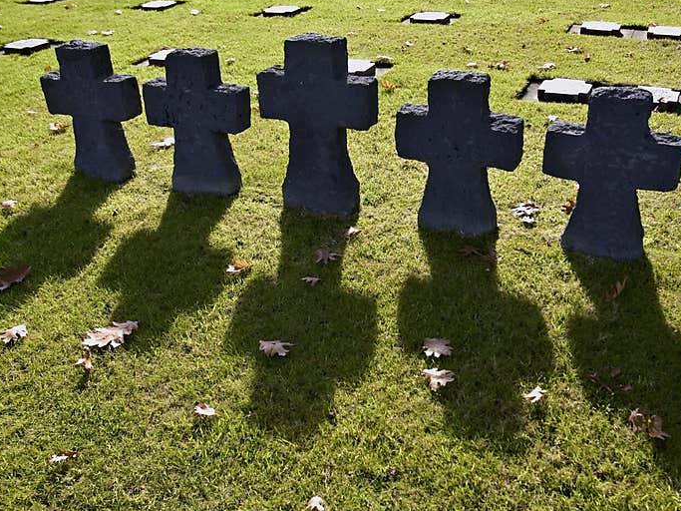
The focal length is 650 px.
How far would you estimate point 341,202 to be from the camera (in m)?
5.18

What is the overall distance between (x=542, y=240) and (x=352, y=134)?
260 centimetres

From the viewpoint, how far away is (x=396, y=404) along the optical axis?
11.3ft

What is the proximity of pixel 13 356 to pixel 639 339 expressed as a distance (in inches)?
146

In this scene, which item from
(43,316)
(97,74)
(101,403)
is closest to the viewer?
(101,403)

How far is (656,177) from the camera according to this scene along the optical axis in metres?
4.02

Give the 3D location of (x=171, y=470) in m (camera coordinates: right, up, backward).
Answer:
(-0.82, -1.05, -3.16)

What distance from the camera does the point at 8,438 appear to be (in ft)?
11.2

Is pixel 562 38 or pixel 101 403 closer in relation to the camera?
pixel 101 403

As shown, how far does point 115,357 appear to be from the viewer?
389 centimetres

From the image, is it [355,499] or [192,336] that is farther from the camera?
[192,336]

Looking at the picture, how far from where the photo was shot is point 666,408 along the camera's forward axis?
3224 mm

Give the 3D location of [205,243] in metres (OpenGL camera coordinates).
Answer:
(-1.02, 0.09, -4.97)

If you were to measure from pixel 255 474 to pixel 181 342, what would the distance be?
117cm

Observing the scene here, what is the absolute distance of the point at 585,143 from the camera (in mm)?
4173

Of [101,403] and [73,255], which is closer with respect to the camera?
[101,403]

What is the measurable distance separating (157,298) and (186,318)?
1.11 feet

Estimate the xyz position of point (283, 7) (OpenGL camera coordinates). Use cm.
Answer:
(-100, 441, -1177)

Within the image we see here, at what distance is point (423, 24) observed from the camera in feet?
34.3

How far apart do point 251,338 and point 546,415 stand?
70.2 inches

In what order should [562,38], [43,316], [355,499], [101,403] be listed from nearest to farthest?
1. [355,499]
2. [101,403]
3. [43,316]
4. [562,38]

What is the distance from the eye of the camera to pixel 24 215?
551 cm

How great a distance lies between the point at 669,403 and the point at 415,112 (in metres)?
2.54
